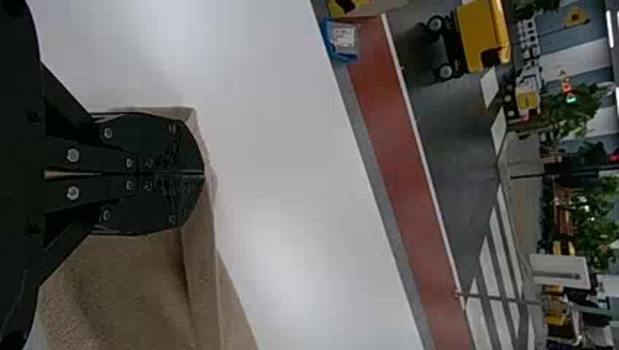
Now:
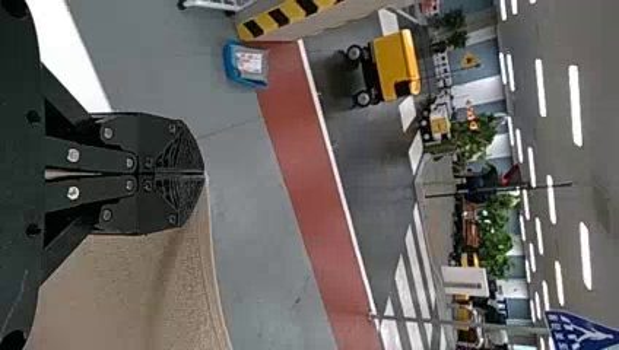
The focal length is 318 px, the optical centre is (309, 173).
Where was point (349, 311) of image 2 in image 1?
[436, 287]
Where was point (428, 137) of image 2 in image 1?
[513, 114]
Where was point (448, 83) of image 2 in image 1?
[536, 53]
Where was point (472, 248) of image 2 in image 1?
[566, 236]
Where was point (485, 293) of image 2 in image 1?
[585, 285]
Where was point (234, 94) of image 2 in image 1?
[329, 69]
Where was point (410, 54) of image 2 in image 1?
[500, 18]
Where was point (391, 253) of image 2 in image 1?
[476, 233]
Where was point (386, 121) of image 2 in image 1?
[467, 97]
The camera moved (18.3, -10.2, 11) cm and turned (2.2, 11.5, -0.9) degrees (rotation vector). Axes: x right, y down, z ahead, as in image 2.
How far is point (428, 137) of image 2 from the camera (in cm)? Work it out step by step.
Match in image 1: (513, 114)
Lens distortion: small
Corrected for the turn = (513, 114) rotated by (-2.2, -11.5, 0.9) degrees = (432, 134)
Parallax in x = 432 - 428 = 4 px, too small to triangulate
Depth by eye ~ 843.5 cm
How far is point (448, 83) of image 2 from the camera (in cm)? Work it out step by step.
Match in image 1: (536, 53)
Lens distortion: small
Corrected for the turn = (536, 53) rotated by (-2.2, -11.5, 0.9) degrees = (450, 82)
Parallax in x = 450 - 448 = 2 px, too small to triangulate
Depth by eye ~ 1370.2 cm
